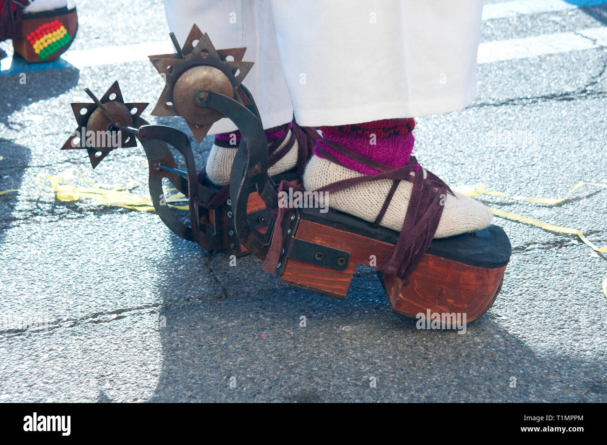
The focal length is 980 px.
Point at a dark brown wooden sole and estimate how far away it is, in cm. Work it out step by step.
Position in the image: (401, 295)
Opposite edges: (286, 259), (496, 295)
Span in the image = √((496 − 286)² + (295 − 259)²) = 213 px
Physical span ≈ 28.4 cm
Distance from the camera = focal length × physical span / span in the image = 980 × 28.4 / 213 = 130.7 cm
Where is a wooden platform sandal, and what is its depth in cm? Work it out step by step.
Position in the image: (376, 246)
Opposite edges: (233, 204), (503, 277)
Span in the image = √((503 − 233)² + (277 − 204)²) = 280 px
Physical span ≈ 37.2 cm
Distance from the camera = focal length × physical span / span in the image = 980 × 37.2 / 280 = 130.2 cm
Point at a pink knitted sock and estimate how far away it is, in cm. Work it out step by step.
Position in the image: (372, 143)
Opposite edges: (316, 145), (414, 140)
Span in the image = √((414 − 316)² + (145 − 140)²) = 98 px
Physical span ≈ 13.1 cm
Distance from the camera = focal length × physical span / span in the image = 980 × 13.1 / 98 = 131.0 cm
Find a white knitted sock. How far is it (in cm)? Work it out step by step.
Position in the image: (398, 206)
Opposite edges: (303, 178), (487, 224)
Span in the image = √((487 − 303)² + (224 − 178)²) = 190 px
Physical span ≈ 25.4 cm
Distance from the camera = focal length × physical span / span in the image = 980 × 25.4 / 190 = 131.0 cm
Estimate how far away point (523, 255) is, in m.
1.52
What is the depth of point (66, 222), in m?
1.62
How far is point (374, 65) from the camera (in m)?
1.22
